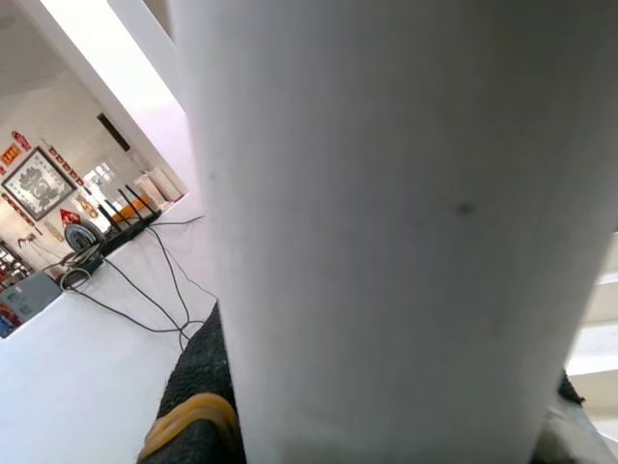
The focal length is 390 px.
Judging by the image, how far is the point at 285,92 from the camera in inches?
1.77

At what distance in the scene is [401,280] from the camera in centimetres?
4.9

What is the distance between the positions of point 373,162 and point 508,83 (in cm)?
1.6

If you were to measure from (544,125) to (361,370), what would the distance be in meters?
0.04

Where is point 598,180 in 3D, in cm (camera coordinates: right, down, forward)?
(3.5, -0.6, 4.7)

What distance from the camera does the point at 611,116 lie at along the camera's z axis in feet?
0.14

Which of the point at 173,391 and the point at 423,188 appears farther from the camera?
the point at 173,391

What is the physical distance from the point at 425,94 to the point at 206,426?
0.06m

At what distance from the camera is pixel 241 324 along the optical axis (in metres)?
0.06

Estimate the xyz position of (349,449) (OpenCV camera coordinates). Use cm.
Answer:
(0.6, 3.5, 6.2)

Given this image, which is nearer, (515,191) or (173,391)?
(515,191)

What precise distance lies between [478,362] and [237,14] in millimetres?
55

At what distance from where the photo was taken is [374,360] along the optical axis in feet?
0.18

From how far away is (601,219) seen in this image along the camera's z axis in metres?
0.05

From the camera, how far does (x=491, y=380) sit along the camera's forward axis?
0.06 meters

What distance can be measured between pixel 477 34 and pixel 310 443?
0.202 feet

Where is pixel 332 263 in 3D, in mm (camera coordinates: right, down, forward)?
(3, 4, 50)

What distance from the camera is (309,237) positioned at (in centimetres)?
5.0

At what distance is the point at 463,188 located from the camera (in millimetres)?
44

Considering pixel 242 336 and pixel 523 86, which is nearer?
pixel 523 86

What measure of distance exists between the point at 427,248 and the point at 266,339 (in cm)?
2.8
